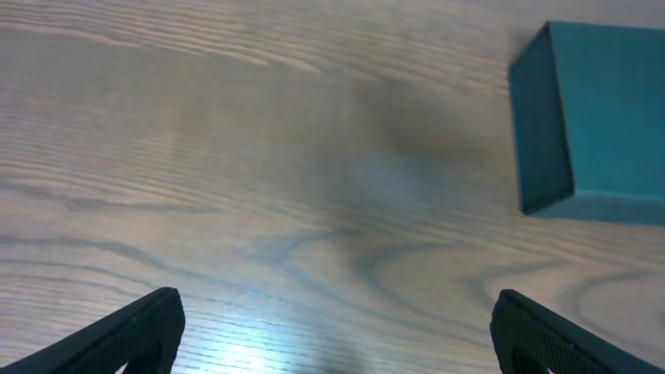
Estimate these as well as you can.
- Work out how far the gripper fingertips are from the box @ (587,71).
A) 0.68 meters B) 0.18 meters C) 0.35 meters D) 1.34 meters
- C) 0.35 meters
